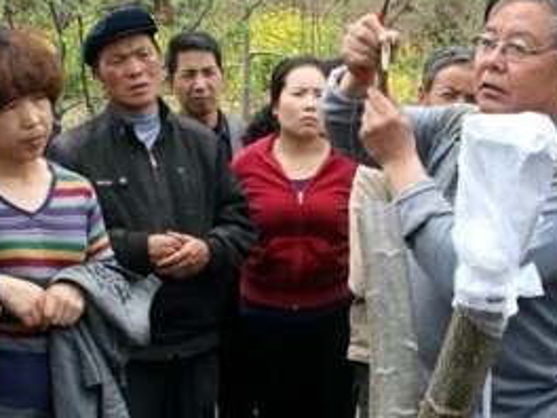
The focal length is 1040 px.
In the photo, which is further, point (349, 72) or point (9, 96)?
point (9, 96)

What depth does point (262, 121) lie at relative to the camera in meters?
4.08

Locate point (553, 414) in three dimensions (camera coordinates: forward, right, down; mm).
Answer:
(2116, 575, 430)

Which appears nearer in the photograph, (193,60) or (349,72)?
(349,72)

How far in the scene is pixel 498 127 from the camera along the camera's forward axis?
96 cm

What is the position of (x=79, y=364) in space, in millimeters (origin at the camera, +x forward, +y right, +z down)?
(2692, -503, 395)

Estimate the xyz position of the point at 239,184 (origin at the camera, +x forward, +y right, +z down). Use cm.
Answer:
(348, -13, -8)

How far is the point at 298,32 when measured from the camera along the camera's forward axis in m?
8.02

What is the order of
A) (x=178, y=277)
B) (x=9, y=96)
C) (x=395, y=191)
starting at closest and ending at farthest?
(x=395, y=191)
(x=9, y=96)
(x=178, y=277)

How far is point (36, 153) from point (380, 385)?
5.62ft

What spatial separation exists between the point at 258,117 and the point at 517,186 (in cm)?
319

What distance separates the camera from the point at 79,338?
2.68 metres

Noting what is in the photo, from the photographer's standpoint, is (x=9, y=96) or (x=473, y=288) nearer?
(x=473, y=288)

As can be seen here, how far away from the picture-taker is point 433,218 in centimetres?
168

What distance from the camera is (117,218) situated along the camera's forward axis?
10.5ft

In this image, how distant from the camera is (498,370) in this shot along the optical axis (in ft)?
6.80

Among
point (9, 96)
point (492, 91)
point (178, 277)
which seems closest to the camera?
point (492, 91)

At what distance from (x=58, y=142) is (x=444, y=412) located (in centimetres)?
240

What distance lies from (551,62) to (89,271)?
4.28ft

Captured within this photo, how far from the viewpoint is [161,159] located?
329cm

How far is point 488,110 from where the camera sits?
2.06 meters

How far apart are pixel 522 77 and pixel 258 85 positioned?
615 centimetres

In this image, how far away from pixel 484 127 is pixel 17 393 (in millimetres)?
1937
